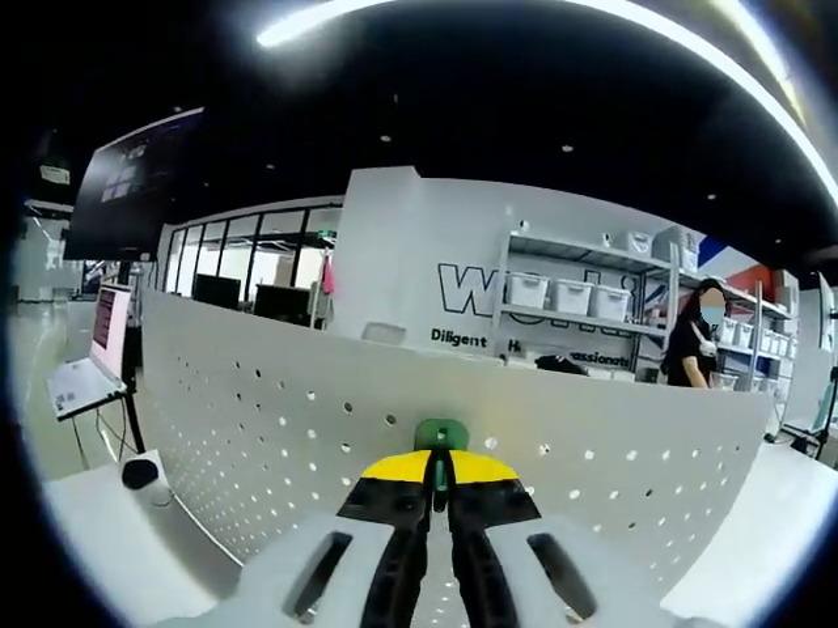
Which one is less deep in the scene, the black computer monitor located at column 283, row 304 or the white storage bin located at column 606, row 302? white storage bin
